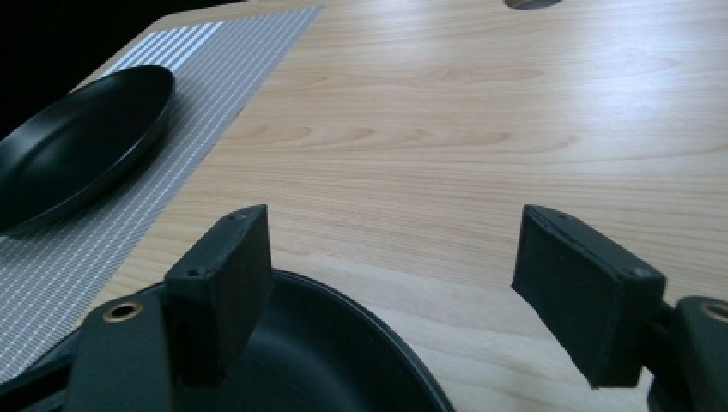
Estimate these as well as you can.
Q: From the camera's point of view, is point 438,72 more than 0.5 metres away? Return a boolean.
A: false
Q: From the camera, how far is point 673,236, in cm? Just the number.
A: 14.9
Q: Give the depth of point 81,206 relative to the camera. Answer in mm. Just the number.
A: 276
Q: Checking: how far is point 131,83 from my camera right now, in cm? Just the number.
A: 37.8
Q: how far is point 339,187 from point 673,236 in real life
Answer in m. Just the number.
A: 0.160
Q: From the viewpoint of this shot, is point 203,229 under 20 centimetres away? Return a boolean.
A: false
